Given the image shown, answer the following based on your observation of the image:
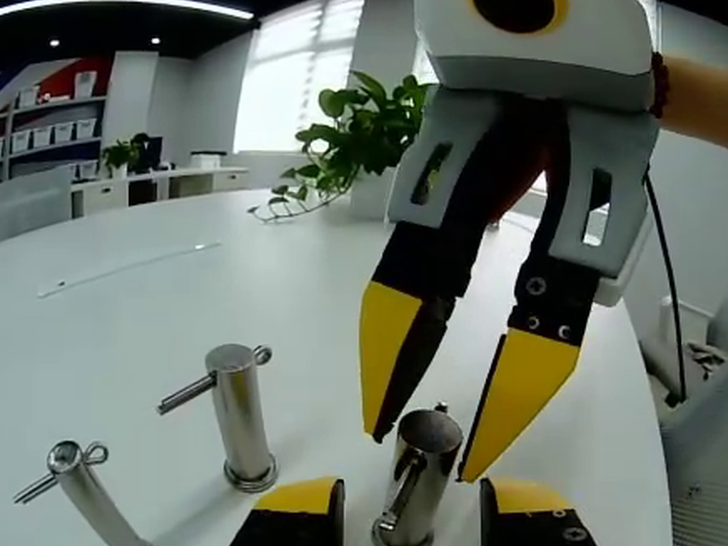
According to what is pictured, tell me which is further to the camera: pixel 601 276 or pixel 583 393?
pixel 583 393

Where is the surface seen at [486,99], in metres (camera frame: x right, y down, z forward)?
(0.041, -0.063, 0.109)

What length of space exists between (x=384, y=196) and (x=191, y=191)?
308.3 centimetres

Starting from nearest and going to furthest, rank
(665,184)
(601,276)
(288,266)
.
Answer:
1. (601,276)
2. (288,266)
3. (665,184)

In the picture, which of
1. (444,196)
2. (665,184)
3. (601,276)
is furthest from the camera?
(665,184)

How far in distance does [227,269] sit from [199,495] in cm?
31.0

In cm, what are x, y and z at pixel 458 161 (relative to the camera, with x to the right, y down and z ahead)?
(3.0, -3.7, 10.9)

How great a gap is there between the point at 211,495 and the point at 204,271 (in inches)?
12.17

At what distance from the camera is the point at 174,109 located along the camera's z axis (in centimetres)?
437.5

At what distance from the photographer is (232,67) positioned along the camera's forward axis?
151.06 inches

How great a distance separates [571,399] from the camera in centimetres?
21.4

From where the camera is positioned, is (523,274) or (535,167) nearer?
(523,274)

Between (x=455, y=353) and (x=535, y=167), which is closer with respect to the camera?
(x=535, y=167)

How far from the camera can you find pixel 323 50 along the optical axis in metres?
3.024

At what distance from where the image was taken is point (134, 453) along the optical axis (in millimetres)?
135

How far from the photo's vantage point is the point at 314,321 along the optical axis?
29.5 centimetres

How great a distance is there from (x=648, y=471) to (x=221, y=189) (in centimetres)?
339.5

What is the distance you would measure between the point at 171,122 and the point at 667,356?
591.6 centimetres

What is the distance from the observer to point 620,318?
0.403 metres

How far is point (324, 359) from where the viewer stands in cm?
24.1

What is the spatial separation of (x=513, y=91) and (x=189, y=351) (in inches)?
9.75

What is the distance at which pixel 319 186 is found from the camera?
725mm

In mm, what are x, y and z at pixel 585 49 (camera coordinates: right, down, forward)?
(58, -67, 70)
